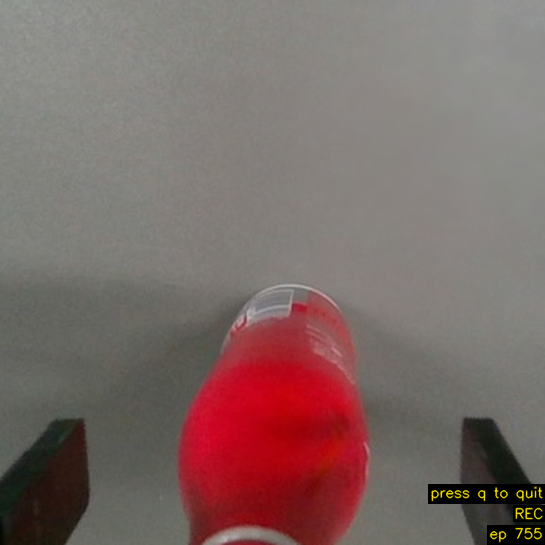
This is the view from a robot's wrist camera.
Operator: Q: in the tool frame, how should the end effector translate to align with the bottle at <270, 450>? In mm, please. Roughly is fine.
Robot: 1 right, 2 down
